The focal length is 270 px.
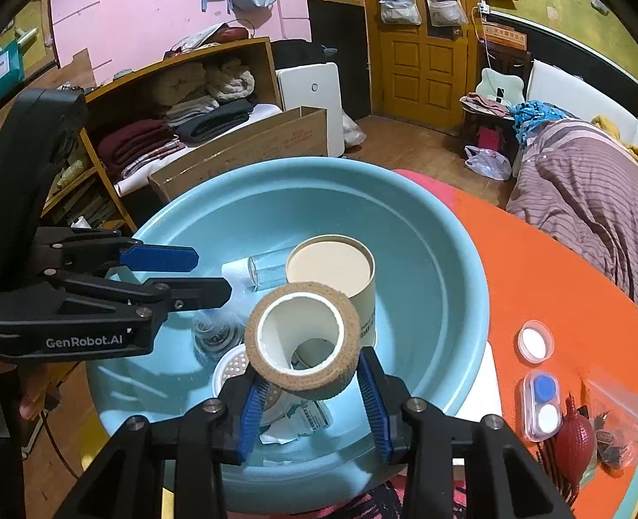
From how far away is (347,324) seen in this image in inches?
3.39

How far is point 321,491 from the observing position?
6.9 centimetres

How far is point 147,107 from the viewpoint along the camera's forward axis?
0.816 metres

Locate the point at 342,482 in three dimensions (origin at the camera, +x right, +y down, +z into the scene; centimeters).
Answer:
(0.9, 7.9, 7.1)

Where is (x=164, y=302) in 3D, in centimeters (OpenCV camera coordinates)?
(-7.3, 1.9, 11.1)

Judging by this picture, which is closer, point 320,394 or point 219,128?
point 320,394

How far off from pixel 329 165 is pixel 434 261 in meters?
0.129

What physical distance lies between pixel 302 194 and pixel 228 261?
4.02 inches

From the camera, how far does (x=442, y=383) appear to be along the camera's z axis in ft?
0.320

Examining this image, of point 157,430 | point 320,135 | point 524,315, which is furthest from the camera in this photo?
point 320,135

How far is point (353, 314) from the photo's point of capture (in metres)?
0.088

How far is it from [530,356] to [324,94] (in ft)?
4.684

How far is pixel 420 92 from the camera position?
6.384 feet

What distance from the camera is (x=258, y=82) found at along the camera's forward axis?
39.57 inches

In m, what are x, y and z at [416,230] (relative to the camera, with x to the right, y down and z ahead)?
(0.073, -0.022, 0.189)

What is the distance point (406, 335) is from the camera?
0.183m

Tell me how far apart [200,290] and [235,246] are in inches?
5.33

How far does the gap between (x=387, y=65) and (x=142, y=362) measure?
2.741 meters

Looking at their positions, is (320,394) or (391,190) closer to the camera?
(320,394)

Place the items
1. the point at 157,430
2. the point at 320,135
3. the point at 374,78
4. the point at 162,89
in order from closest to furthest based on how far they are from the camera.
the point at 157,430
the point at 162,89
the point at 320,135
the point at 374,78

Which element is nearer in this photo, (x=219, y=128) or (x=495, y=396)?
(x=495, y=396)

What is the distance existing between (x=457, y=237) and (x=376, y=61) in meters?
2.700

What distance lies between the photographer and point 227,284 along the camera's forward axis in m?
0.155
